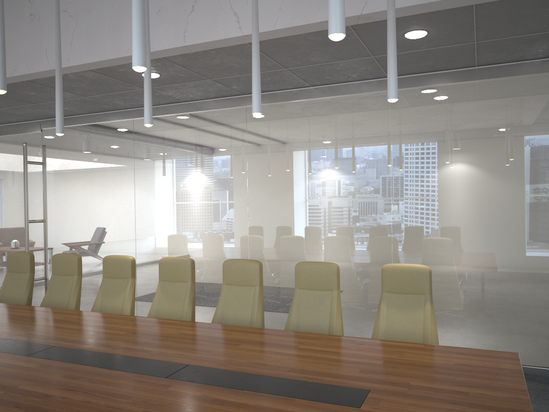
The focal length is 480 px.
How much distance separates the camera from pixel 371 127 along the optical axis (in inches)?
237

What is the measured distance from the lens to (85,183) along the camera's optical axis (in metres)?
7.93

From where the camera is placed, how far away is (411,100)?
5.82 metres

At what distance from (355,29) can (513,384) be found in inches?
121

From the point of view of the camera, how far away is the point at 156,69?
5.36m

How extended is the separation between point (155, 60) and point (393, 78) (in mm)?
2880

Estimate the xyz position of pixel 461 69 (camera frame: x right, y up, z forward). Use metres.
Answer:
(2.18, 1.59, 5.56)

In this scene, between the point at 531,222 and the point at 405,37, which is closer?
the point at 405,37

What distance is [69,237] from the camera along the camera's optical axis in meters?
8.08

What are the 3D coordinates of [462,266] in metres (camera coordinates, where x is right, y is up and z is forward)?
(2.22, -0.72, 5.60)

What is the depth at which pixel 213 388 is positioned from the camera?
2.77 meters

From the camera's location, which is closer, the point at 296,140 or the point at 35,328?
the point at 35,328

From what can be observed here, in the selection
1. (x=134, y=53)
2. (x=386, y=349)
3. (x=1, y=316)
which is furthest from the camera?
(x=1, y=316)

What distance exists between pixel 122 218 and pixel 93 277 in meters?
1.18

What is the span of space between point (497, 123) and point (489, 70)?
0.61m

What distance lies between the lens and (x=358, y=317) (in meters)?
6.11

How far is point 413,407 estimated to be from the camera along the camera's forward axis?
96.5 inches

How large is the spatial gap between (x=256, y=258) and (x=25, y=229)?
4.35 m

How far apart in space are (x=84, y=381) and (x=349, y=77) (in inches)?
176

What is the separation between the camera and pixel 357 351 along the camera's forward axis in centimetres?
341

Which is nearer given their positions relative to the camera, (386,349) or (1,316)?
(386,349)

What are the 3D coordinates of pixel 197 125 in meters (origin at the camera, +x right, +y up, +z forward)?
(-1.15, 1.19, 7.05)

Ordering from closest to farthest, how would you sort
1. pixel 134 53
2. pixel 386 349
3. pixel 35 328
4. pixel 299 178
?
pixel 134 53, pixel 386 349, pixel 35 328, pixel 299 178
